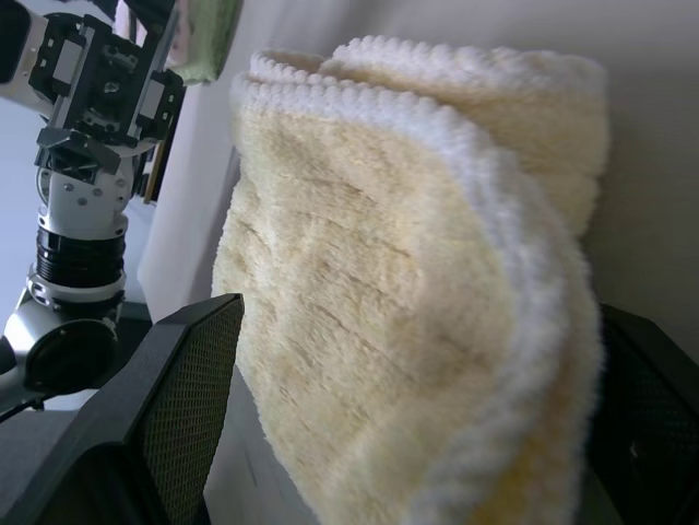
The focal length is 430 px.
<question>Is the spot at (369,395) nearer than 120 mm to the camera or not? Reply YES or NO.</question>
<answer>YES.</answer>
<question>In this photo, does the spot at (155,455) lie less than 40 mm from the point the shot was taken from? Reply YES or NO.</question>
<answer>NO.</answer>
<question>please estimate depth for the spot at (424,454)</question>
<answer>Approx. 76 mm.</answer>
